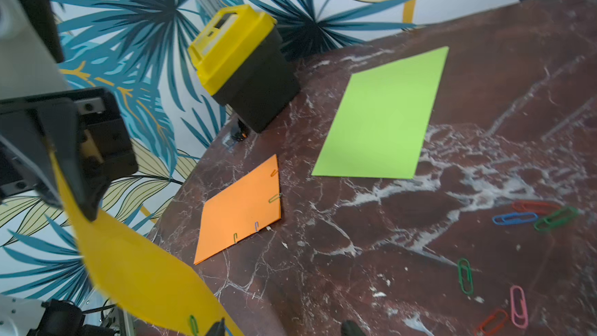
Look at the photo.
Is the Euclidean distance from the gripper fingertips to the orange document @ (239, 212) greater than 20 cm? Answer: yes
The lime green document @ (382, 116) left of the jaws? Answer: no
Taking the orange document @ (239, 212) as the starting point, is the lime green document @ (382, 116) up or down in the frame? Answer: up
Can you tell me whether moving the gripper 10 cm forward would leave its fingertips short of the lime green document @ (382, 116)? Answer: yes
